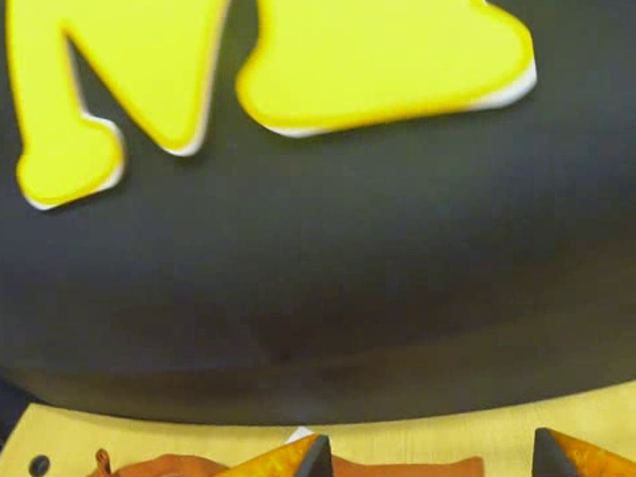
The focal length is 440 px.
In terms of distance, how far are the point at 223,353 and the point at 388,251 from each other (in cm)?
18.0

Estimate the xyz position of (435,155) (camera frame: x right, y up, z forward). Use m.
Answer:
(0.061, 0.051, 0.217)

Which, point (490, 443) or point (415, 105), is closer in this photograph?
point (415, 105)

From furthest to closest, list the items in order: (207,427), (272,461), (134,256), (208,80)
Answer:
1. (207,427)
2. (134,256)
3. (208,80)
4. (272,461)

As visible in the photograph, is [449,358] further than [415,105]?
Yes

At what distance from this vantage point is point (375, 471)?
336mm

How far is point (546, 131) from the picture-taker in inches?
7.80

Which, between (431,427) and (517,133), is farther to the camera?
(431,427)

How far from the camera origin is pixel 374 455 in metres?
0.36

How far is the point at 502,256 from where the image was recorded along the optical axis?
9.93 inches

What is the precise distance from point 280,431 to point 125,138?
13.70 inches

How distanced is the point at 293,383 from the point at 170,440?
226 mm

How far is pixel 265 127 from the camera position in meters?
0.22

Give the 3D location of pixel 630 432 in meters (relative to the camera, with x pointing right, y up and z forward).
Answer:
(0.271, -0.203, 0.270)

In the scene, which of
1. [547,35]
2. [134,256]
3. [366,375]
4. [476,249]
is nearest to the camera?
[547,35]

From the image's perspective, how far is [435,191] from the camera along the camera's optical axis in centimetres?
23.0

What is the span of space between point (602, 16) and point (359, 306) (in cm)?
26.1

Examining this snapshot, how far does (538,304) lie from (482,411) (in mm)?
167

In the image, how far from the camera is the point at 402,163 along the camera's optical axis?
0.730 ft

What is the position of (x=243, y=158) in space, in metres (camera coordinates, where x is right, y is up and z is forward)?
(-0.044, 0.051, 0.236)

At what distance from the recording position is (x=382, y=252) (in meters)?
0.26

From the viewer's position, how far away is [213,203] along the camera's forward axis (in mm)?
256

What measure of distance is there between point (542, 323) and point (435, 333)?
0.08 m
